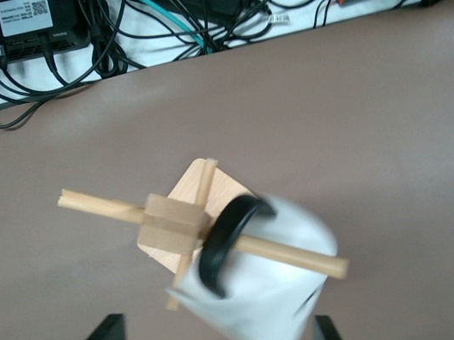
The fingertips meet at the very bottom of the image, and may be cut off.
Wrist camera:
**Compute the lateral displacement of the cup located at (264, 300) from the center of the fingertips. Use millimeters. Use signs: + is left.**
-25

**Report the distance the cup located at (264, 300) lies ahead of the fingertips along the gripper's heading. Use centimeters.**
4.4

